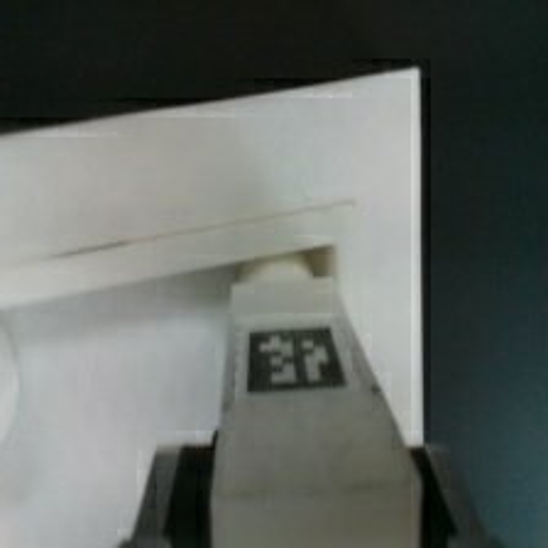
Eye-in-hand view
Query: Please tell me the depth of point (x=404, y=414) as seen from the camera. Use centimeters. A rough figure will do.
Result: 13 cm, roughly.
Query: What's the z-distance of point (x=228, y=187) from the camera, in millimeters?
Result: It's 117 mm away.
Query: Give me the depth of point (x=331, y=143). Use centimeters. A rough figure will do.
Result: Roughly 12 cm from the viewpoint.
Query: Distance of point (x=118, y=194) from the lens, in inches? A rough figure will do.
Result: It's about 5 in away.
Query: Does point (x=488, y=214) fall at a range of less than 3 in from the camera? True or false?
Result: false
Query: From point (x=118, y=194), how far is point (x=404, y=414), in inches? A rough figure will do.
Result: Estimated: 4 in.
